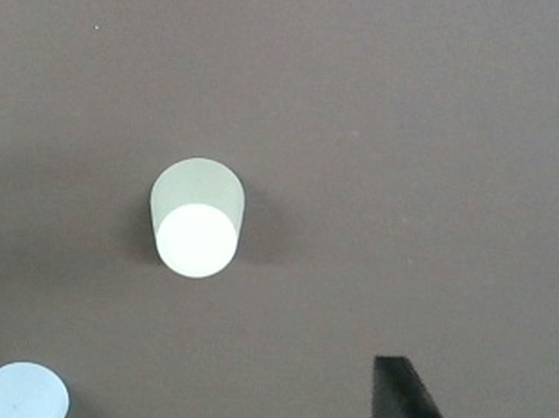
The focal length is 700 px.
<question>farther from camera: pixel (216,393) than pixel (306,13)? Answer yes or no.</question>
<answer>Yes</answer>
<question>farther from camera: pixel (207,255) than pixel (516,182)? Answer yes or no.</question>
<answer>No</answer>
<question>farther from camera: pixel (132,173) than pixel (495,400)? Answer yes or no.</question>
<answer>No</answer>
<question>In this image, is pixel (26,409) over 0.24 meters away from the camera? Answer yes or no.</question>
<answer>Yes</answer>
